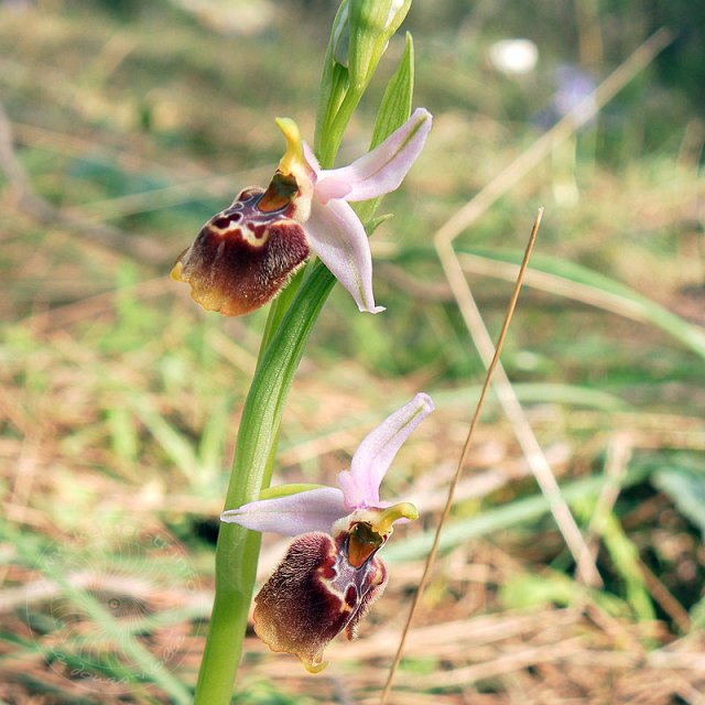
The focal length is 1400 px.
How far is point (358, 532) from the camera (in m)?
0.141
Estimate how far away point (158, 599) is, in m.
0.200
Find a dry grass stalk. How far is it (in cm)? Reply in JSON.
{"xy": [464, 455], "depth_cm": 15.1}
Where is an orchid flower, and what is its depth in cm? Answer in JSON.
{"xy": [331, 545], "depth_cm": 14.0}
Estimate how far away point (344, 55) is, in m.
0.143
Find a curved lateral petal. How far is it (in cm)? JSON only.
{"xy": [291, 512], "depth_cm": 14.0}
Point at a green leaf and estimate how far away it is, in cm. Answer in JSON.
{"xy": [392, 116], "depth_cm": 14.5}
